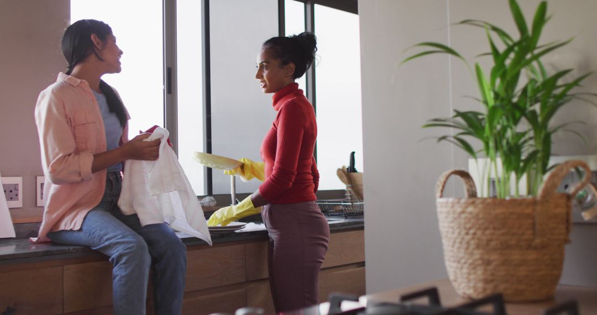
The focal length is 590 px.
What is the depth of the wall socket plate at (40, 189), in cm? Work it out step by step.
Edges: (40, 176), (40, 207)
Physical size ≈ 11.6 cm
Apparent size = 207 - 176 = 31 px
Distance from the camera = focal length * physical size / apparent size = 590 * 11.6 / 31 = 220.8 cm
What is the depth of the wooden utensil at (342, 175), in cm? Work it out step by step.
Edges: (341, 166), (346, 185)
Physical size ≈ 9.9 cm
Apparent size = sqrt((346 - 341)^2 + (185 - 166)^2) = 20 px
Distance from the camera = focal length * physical size / apparent size = 590 * 9.9 / 20 = 292.1 cm
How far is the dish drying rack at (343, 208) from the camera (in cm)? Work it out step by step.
Edges: (319, 208), (363, 208)
Physical size ≈ 22.5 cm
Apparent size = 363 - 319 = 44 px
Distance from the camera = focal length * physical size / apparent size = 590 * 22.5 / 44 = 301.7 cm
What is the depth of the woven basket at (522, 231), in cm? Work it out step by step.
Edges: (437, 181), (589, 181)
Physical size ≈ 20.2 cm
Apparent size = 589 - 437 = 152 px
Distance from the camera = focal length * physical size / apparent size = 590 * 20.2 / 152 = 78.4 cm
